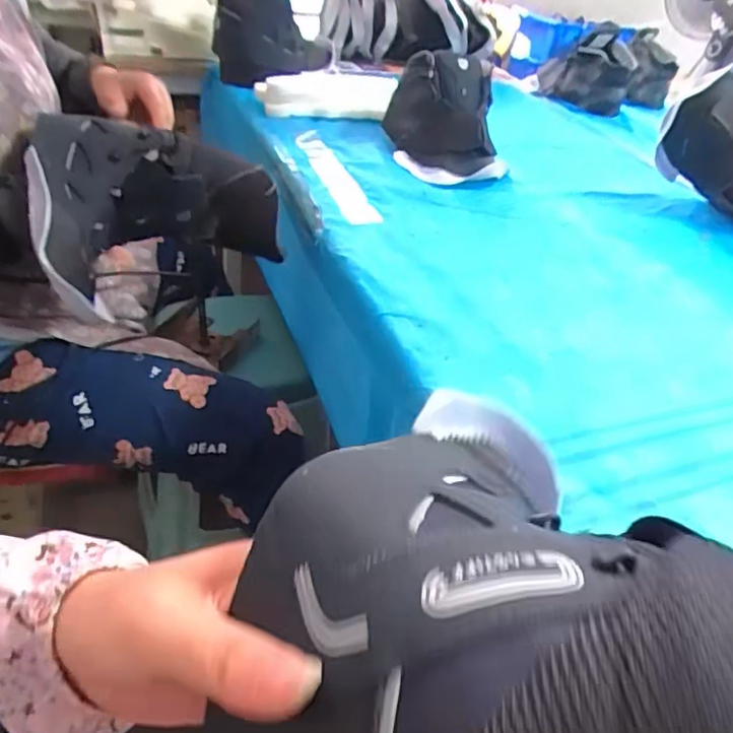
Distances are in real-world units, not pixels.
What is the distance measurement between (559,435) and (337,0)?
4.217ft

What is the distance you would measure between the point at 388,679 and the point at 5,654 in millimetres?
168

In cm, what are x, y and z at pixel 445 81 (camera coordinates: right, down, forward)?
(12.8, -46.2, 100.2)

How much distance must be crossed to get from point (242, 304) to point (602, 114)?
0.967 meters

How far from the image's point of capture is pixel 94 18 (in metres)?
1.534

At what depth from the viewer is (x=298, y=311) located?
95.2 cm

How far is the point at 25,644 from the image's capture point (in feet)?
0.749

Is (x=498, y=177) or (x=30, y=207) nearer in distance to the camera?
(x=30, y=207)

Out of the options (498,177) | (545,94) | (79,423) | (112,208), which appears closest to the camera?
(112,208)

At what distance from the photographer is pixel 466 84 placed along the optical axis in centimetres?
98.9

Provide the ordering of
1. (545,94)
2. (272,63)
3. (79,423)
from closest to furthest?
(79,423) < (272,63) < (545,94)

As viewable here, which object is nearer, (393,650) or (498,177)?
(393,650)

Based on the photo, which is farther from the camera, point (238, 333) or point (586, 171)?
point (586, 171)

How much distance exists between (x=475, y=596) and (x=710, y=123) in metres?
0.966

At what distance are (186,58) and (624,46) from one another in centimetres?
100.4

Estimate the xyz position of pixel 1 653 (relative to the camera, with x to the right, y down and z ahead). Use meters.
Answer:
(-0.139, 0.109, 0.235)

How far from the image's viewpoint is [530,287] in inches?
28.05

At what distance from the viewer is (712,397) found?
22.76 inches

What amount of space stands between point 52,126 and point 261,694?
67.3 centimetres

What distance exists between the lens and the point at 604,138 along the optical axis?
132.1 cm

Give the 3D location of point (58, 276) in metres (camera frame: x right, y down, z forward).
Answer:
(-0.287, -0.084, 0.573)

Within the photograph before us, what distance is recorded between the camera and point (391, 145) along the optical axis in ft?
3.377

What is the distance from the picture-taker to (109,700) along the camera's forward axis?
0.733 feet
